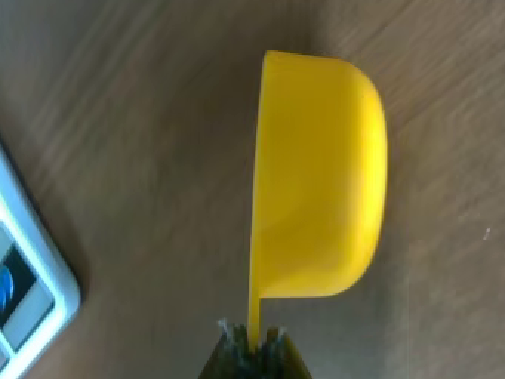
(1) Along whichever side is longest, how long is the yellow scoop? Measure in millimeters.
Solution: 58 mm.
